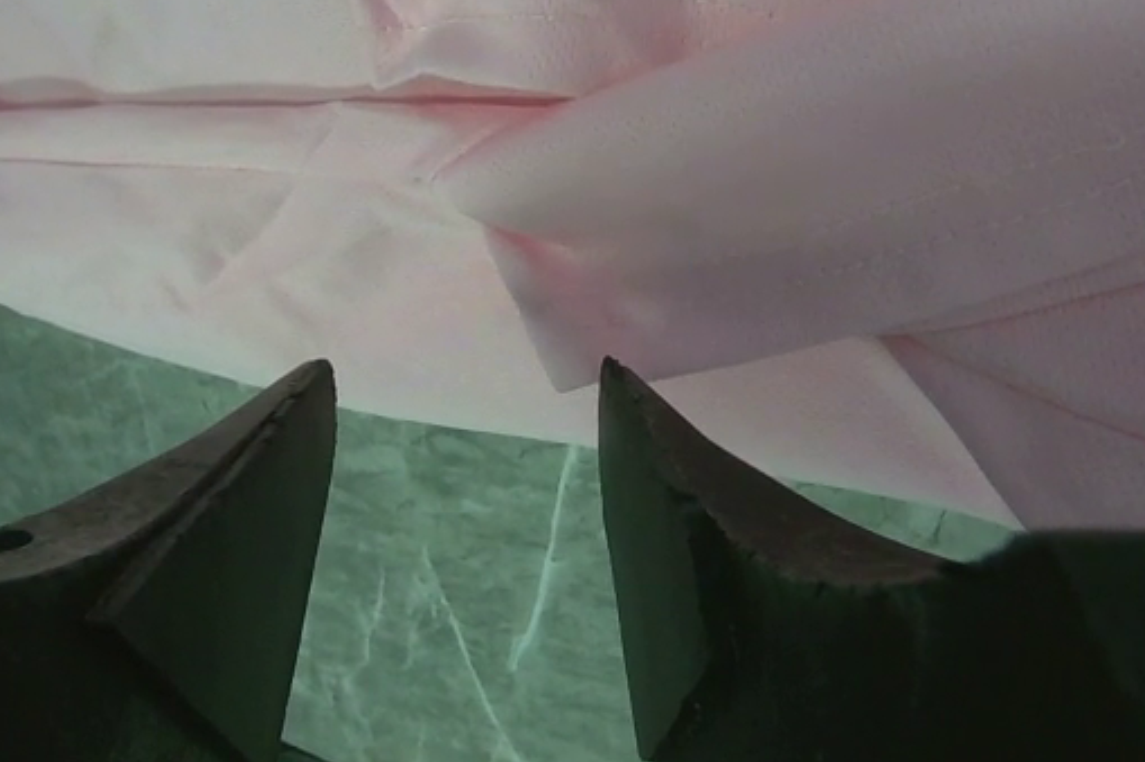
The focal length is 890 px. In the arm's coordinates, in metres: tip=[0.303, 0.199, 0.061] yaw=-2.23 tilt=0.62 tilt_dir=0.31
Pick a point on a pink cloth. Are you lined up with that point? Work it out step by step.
Pink cloth: pixel (464, 70)
Where the gripper would land if it went straight down: (580, 269)
Offset right in the image ≈ -0.027 m
Offset up in the image ≈ 0.037 m
Image right, in the arm's axes = (cos(yaw), sin(yaw)) = (cos(-2.23), sin(-2.23)) = (-0.612, -0.790)
Image up, in the arm's axes = (-sin(yaw), cos(yaw)) = (0.790, -0.612)
Move = offset right × image right + offset up × image up = -0.027 × (-0.612, -0.790) + 0.037 × (0.790, -0.612) = (0.046, -0.001) m
New position = tip + move = (0.303, 0.199) + (0.046, -0.001) = (0.349, 0.198) m
Length of the move = √(0.046² + (-0.001)²) = 0.046 m
Lined up (within 0.02 m)? 0.046 ≥ 0.02, so no
